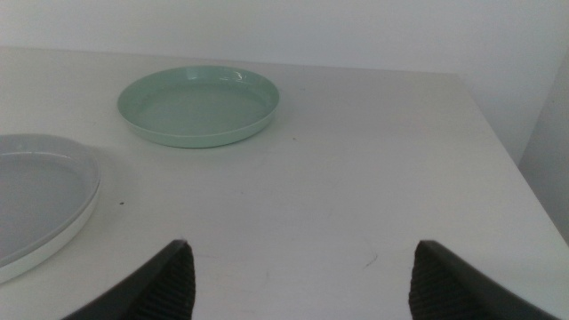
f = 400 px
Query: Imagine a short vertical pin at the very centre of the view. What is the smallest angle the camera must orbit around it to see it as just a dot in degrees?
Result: 55 deg
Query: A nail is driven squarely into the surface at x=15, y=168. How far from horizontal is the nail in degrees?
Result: 89 deg
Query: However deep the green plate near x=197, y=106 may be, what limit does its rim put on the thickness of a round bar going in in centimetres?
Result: 17 centimeters
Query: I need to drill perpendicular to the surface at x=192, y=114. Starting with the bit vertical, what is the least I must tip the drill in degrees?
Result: 0 deg
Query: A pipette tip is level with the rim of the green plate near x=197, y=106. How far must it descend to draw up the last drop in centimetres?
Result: 2 centimeters
